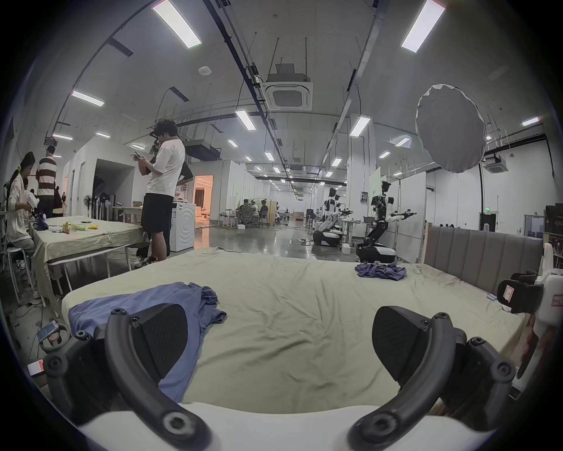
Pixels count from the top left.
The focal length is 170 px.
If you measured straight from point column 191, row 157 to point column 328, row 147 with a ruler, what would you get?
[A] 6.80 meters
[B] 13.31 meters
[A]
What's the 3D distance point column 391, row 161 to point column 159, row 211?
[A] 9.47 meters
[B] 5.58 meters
[A]
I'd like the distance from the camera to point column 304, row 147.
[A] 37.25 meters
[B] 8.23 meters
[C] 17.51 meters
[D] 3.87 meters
[B]
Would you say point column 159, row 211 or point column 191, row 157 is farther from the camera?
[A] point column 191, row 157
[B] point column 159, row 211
[A]
